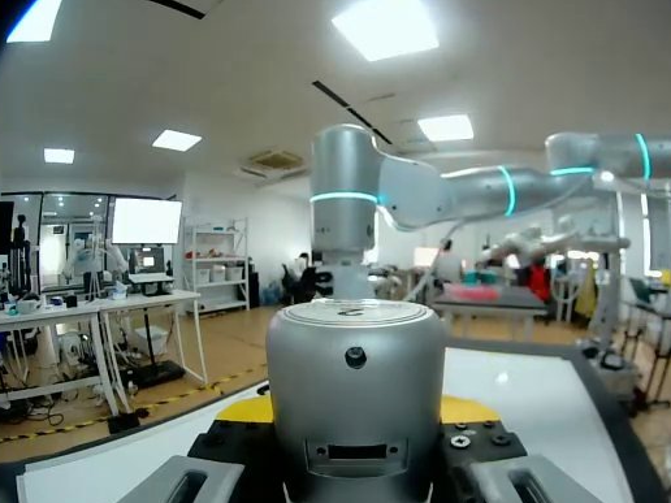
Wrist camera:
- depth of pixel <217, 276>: 459 cm
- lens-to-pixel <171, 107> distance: 234 cm
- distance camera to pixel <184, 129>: 291 cm
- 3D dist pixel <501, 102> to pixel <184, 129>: 368 cm
